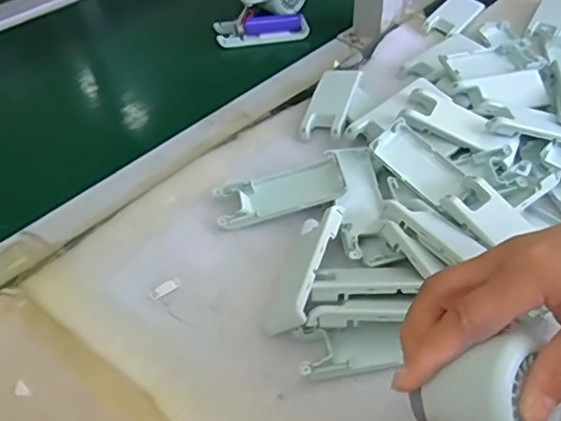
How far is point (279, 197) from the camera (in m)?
0.457
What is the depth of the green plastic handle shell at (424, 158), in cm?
46.7
